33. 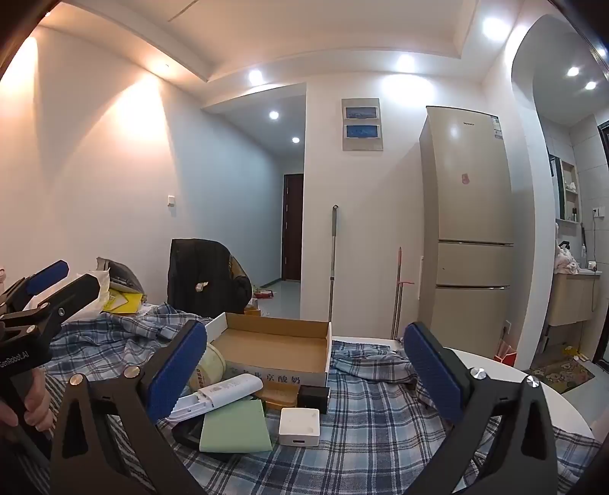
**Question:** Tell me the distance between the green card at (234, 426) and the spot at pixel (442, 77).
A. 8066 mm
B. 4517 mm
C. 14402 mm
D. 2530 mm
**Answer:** D

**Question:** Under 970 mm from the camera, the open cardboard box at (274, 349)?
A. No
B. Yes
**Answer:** B

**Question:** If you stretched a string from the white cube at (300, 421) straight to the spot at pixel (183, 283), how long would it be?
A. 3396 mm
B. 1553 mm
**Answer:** B

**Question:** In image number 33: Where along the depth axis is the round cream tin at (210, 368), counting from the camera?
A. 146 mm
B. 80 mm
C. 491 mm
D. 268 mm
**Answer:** D

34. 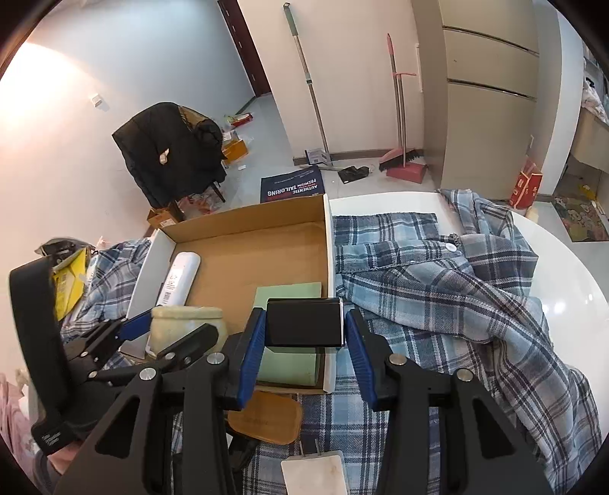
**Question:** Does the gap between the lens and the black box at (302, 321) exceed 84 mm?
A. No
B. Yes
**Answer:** B

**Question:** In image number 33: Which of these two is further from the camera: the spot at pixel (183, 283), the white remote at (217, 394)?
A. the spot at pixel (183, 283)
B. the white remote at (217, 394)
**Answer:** A

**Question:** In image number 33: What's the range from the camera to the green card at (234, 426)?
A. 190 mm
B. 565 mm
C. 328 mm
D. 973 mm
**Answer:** A

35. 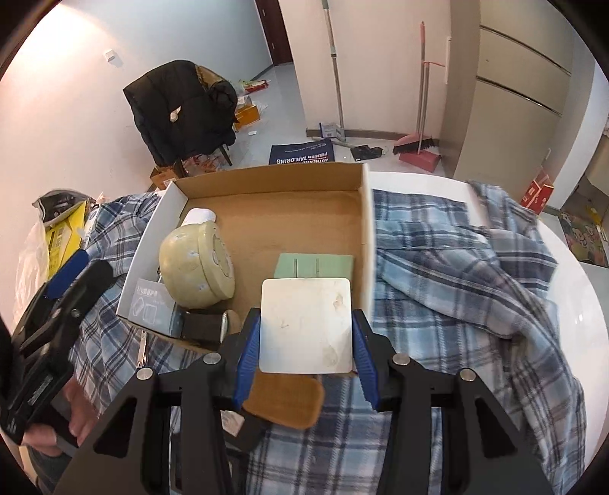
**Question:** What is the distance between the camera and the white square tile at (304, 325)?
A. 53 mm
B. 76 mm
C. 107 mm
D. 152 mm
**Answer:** C

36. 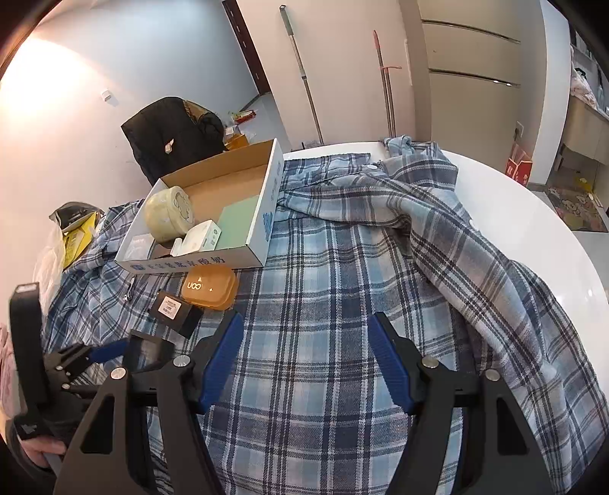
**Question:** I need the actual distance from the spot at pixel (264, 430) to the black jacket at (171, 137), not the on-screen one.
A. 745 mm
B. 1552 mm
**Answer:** B

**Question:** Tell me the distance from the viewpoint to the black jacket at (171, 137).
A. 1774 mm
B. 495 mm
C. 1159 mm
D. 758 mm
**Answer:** C

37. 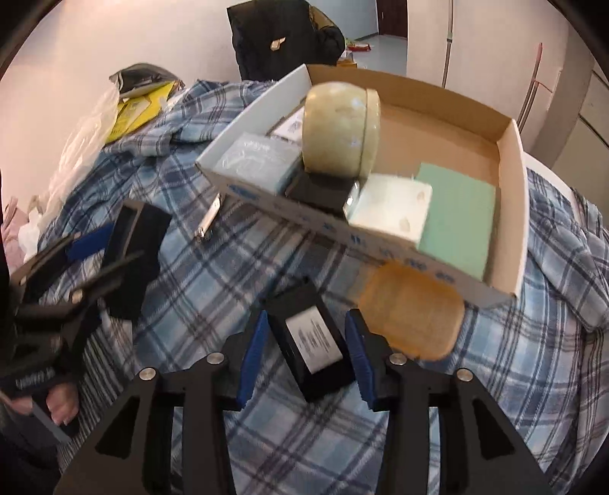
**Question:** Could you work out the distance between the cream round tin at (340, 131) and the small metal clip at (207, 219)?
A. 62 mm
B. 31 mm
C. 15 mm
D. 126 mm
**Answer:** D

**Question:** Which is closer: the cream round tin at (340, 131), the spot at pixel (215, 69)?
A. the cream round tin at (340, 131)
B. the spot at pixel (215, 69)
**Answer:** A

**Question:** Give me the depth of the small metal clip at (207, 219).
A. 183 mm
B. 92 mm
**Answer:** A

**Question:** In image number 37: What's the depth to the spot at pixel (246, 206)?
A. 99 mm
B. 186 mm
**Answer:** B

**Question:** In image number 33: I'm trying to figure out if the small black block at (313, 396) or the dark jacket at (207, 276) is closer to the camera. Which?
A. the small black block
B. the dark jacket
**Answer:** A

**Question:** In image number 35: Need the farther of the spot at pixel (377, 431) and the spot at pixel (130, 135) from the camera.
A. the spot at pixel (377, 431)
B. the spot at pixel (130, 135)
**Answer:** B

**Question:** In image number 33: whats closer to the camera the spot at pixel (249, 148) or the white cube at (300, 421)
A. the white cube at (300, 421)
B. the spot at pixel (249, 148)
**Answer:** A

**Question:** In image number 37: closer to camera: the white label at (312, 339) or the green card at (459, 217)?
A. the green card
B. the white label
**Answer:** B

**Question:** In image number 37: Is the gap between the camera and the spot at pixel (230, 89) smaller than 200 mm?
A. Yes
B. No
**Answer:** B

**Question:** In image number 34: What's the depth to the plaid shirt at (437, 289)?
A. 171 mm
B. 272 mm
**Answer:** A

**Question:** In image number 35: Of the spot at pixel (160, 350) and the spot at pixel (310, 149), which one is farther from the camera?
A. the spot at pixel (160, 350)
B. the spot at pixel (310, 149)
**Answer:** B

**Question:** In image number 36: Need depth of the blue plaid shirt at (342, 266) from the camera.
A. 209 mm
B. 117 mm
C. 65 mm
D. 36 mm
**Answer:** A

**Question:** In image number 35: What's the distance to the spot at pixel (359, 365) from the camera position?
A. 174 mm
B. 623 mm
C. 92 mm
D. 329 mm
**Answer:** C

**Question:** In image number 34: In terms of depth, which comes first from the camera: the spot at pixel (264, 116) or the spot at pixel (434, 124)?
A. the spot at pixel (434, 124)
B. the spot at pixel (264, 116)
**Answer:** A

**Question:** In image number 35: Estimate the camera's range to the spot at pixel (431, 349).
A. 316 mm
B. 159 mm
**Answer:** B

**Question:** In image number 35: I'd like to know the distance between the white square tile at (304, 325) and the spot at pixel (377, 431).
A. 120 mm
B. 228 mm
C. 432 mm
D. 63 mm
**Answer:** A

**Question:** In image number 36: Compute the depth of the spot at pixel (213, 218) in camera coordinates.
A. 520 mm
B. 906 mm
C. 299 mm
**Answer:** C

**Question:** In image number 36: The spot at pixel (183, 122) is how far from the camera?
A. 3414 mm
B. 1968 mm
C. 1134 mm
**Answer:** C

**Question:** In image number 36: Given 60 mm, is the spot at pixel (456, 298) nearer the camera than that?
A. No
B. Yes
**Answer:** A

